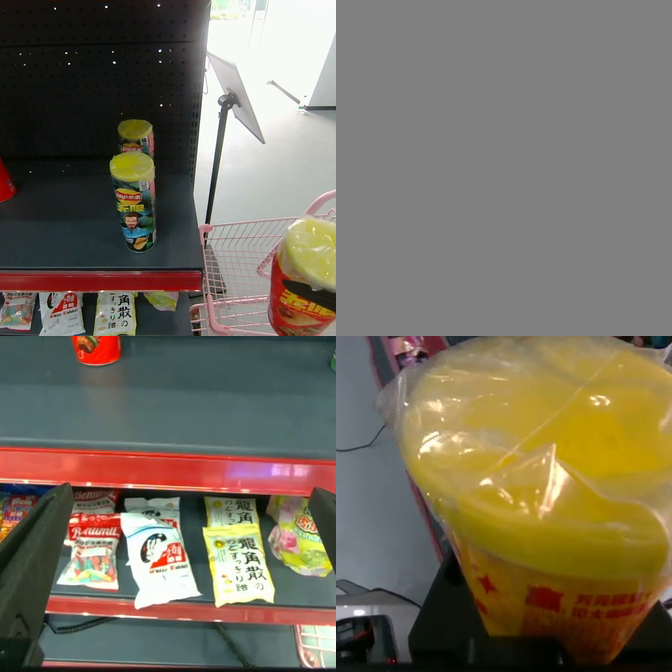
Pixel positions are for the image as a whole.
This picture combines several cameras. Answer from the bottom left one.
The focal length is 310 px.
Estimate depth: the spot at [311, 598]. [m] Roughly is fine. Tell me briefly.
0.59 metres or so.
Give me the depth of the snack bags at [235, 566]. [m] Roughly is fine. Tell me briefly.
Somewhere near 0.60 metres.
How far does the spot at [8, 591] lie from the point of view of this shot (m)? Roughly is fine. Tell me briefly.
Around 0.08 metres.
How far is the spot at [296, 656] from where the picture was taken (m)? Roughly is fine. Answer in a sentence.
The depth is 0.84 metres.
